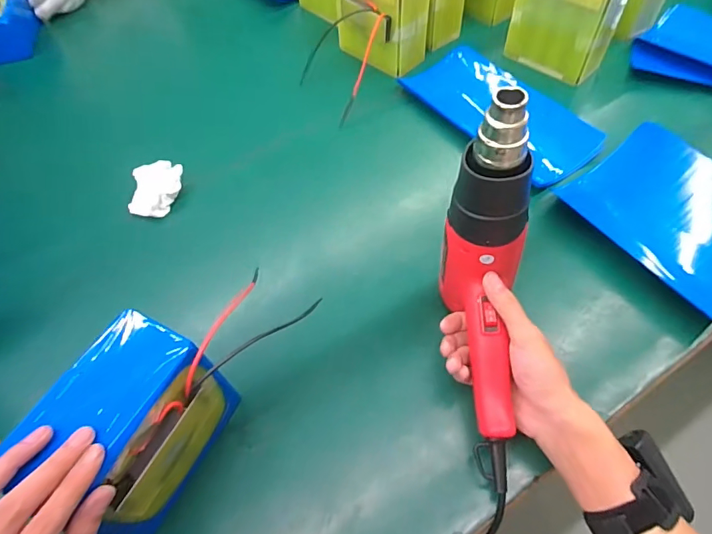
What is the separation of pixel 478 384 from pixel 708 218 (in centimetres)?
38.7

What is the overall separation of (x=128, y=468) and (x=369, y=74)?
640 millimetres

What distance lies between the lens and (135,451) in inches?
13.19

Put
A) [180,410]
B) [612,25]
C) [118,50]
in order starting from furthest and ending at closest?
[118,50] > [612,25] > [180,410]

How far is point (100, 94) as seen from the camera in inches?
32.04

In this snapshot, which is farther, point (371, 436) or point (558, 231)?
point (558, 231)

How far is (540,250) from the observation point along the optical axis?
0.58 m

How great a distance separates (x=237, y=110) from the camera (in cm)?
74.1

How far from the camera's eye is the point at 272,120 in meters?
0.70

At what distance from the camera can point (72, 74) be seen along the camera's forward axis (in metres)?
0.83

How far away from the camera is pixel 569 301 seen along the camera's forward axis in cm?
55.9

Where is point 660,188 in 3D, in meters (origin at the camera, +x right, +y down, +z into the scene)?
(0.393, -0.102, 0.576)

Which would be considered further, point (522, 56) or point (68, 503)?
point (522, 56)

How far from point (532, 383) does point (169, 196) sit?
493 millimetres

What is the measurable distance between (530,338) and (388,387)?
16.7cm

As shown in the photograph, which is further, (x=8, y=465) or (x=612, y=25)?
(x=612, y=25)

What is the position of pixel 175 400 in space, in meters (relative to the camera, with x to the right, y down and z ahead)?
(-0.139, 0.103, 0.354)

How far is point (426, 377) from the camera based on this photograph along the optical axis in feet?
1.59

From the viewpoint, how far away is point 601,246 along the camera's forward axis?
1.786 ft

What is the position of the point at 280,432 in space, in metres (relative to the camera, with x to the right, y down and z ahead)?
(-0.076, 0.167, 0.466)

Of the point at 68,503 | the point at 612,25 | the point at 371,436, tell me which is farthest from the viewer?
the point at 612,25

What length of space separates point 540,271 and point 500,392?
0.23m

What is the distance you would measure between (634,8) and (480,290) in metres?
0.62
